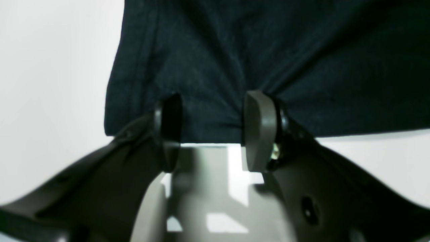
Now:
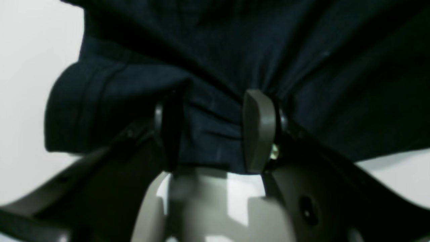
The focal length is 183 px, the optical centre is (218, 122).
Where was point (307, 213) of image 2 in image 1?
on the gripper
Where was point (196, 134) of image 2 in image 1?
moved
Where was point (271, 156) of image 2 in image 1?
on the gripper
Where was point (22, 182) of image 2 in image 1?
out of view
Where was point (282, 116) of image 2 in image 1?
on the gripper
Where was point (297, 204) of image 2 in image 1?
on the gripper
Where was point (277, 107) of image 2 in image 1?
on the gripper
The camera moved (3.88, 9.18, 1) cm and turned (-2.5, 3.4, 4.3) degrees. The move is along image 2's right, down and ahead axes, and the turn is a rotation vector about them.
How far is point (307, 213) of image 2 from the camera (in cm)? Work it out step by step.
In image 1: it moves with the camera, so can't triangulate
Depth by eye: about 7.0 cm
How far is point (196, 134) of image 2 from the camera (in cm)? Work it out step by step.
In image 1: it moved, so can't triangulate
Depth by eye: about 11.6 cm
